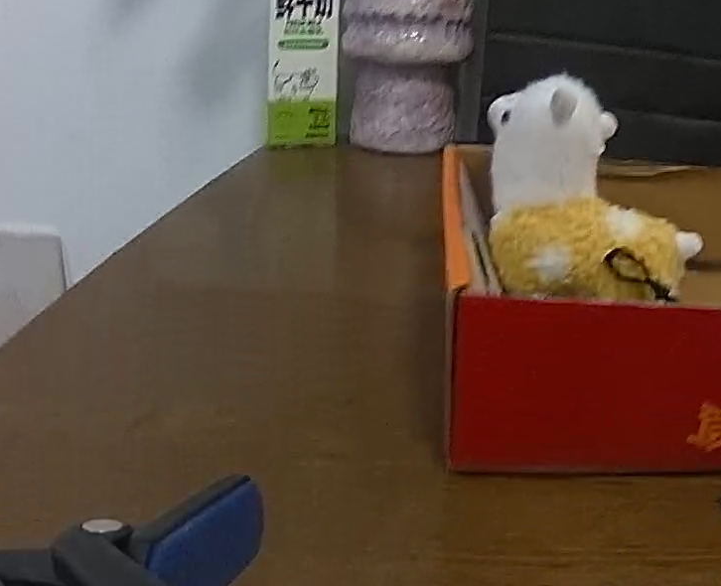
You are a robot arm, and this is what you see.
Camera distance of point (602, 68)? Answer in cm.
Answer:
Roughly 66.6 cm.
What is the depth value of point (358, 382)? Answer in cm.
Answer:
Somewhere near 32.9 cm.
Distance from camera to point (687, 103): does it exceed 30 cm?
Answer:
Yes
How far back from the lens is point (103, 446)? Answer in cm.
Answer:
I'd say 28.3 cm.
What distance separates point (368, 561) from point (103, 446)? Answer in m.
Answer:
0.123 m
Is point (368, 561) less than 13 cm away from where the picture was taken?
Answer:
No
